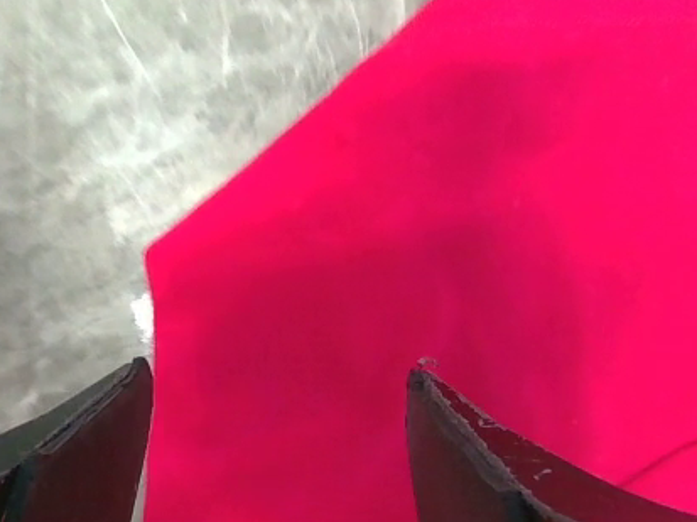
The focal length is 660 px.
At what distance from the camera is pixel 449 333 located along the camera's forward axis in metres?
0.183

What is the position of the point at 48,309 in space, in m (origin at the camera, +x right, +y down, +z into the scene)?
(-0.086, 0.014, 0.183)

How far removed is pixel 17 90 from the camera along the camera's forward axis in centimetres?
18.1

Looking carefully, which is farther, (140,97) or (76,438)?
(140,97)

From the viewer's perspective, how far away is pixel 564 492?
0.267 feet

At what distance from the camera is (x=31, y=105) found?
181 mm

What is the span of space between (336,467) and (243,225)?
72 mm

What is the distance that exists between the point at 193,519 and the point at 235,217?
3.43 inches

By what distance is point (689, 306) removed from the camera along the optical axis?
0.184 metres

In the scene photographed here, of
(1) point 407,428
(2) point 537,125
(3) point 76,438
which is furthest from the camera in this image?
(2) point 537,125

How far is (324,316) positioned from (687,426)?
4.09 inches

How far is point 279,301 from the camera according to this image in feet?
0.599

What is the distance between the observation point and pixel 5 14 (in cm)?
18.0

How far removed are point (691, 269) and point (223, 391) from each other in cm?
13.2

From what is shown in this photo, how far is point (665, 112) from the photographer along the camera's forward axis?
0.182 metres

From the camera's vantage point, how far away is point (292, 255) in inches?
7.18

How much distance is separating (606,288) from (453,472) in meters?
0.099

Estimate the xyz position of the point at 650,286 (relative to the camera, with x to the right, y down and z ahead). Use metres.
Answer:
(0.081, 0.007, 0.183)

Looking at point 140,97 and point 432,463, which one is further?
point 140,97

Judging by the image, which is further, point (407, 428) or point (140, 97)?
point (140, 97)

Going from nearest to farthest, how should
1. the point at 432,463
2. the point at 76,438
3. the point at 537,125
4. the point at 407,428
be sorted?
the point at 76,438 < the point at 432,463 < the point at 407,428 < the point at 537,125

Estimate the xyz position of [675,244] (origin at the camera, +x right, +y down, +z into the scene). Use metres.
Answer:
(0.088, -0.004, 0.183)

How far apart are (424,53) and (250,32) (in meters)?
0.047
